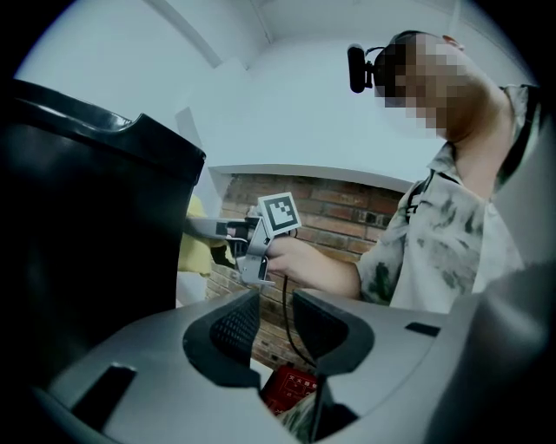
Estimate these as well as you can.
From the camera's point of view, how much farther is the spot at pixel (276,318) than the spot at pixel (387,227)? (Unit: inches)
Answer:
With the spot at pixel (387,227) set to zero depth, the spot at pixel (276,318) sits at 3.9 inches.
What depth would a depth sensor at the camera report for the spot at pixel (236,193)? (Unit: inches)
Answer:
From the lens, the spot at pixel (236,193) is about 27.6 inches away.
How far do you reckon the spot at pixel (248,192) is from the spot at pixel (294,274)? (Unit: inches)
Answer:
The straight-line distance between the spot at pixel (248,192) and the spot at pixel (294,274) is 21.5 inches.
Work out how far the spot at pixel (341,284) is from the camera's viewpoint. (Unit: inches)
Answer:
The camera sees the spot at pixel (341,284) at a depth of 8.9 inches.
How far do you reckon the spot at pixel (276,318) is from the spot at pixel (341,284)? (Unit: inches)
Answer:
The 3D distance between the spot at pixel (276,318) and the spot at pixel (341,284) comes to 18.8 inches.
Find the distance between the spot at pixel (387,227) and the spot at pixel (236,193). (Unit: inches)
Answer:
A string stretched from the spot at pixel (387,227) to the spot at pixel (236,193) would measure 29.2 inches.
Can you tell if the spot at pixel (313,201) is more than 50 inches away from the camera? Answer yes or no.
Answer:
no
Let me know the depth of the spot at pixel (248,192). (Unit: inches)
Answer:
From the viewpoint of this photo, the spot at pixel (248,192) is 26.6 inches away.
